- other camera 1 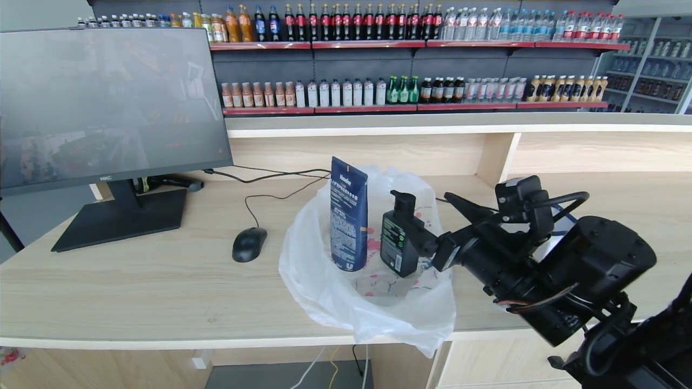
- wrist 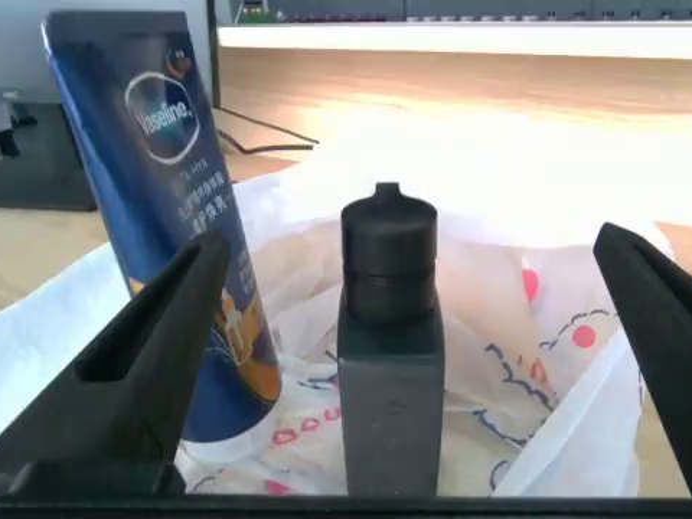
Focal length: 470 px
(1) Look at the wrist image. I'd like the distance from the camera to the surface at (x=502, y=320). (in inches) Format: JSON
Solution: {"value_in": 9.0}
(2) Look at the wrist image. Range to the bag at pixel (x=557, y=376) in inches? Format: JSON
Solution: {"value_in": 8.4}
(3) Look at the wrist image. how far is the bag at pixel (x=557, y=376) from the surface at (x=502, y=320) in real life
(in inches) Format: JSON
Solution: {"value_in": 1.4}
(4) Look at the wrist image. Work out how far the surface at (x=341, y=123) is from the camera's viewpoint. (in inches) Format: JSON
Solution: {"value_in": 21.0}
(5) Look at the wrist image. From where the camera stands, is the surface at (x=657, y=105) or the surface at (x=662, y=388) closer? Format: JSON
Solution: {"value": "surface at (x=662, y=388)"}
